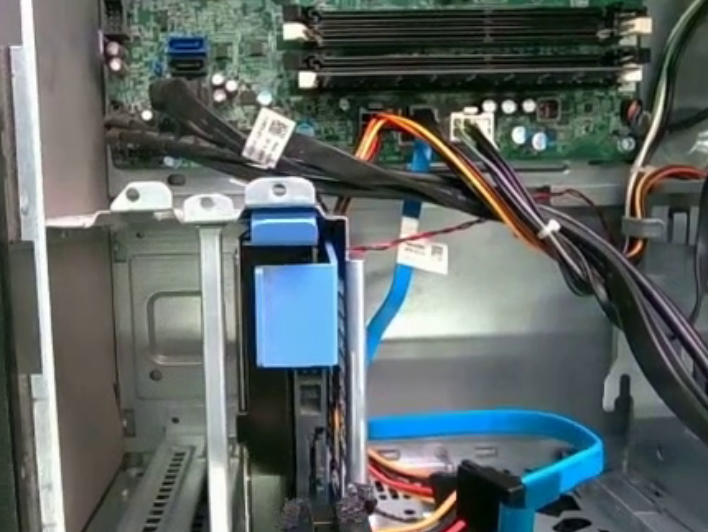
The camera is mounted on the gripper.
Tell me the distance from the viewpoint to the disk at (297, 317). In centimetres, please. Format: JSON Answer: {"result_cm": 16.4}
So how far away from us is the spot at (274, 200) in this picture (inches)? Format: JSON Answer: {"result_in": 6.3}
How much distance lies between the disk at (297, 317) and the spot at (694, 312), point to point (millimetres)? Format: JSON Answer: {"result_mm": 162}
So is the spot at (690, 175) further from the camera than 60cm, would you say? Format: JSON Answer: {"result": false}
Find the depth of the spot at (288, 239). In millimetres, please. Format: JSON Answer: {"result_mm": 158}
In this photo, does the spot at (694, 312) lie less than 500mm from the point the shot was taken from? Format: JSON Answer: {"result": true}
